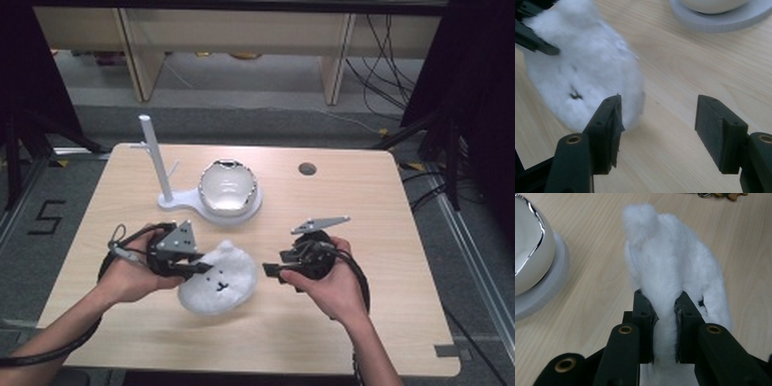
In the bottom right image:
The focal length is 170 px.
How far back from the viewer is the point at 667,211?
0.29 meters

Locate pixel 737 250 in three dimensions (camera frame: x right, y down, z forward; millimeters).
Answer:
(130, -54, 237)

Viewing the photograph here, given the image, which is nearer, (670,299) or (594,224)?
(670,299)

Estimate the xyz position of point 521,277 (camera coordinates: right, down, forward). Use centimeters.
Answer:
(-13.5, -1.4, 19.3)

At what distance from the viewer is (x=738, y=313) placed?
20.2 centimetres

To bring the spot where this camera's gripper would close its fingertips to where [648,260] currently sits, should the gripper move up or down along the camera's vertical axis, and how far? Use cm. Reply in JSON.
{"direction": "up", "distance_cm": 2.5}

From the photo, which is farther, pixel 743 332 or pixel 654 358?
pixel 743 332

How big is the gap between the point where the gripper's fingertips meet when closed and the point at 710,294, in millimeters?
45

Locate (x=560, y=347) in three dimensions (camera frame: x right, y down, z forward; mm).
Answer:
(-102, 71, 215)

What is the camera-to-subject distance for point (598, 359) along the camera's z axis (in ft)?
0.22

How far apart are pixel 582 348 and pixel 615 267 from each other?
11.7 cm

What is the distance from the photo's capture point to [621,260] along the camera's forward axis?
25.8cm

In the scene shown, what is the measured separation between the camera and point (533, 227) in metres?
0.19

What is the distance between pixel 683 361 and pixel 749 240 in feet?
0.76

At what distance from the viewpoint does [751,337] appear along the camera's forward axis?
0.19 metres

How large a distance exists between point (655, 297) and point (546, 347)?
18.9 centimetres

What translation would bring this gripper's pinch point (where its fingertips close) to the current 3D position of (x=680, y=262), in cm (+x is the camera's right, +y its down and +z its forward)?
(1.4, -2.5, 0.2)

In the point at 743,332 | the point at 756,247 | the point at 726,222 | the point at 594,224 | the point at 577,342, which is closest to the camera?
the point at 743,332

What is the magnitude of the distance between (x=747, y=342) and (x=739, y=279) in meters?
0.08

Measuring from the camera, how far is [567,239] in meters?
0.29

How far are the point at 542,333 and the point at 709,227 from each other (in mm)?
276

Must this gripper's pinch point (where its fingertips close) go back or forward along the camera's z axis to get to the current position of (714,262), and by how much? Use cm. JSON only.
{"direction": "forward", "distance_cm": 3.0}

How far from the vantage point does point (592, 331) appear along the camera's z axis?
21.8cm

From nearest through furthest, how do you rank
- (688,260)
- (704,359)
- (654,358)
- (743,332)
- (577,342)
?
1. (704,359)
2. (654,358)
3. (688,260)
4. (743,332)
5. (577,342)

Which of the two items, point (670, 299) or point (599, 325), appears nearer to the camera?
point (670, 299)

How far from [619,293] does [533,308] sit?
11.7cm

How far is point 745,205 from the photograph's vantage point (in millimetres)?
269
